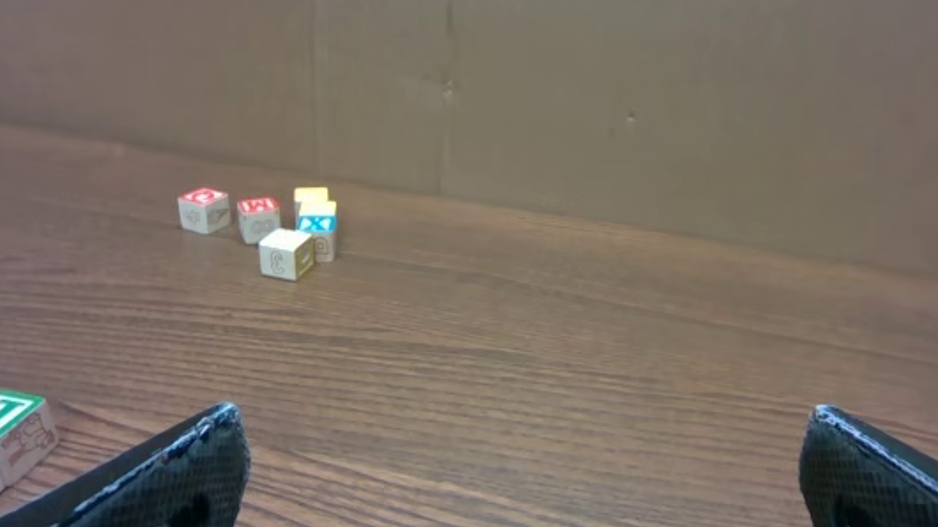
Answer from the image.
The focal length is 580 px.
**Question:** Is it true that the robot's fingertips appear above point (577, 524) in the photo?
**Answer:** yes

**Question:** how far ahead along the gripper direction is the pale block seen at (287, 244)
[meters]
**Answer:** around 0.331 m

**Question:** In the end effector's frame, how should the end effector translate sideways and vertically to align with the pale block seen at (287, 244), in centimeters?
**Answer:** 18.6 cm to the left / 13.0 cm down

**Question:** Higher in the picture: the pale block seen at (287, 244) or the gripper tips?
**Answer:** the pale block seen at (287, 244)

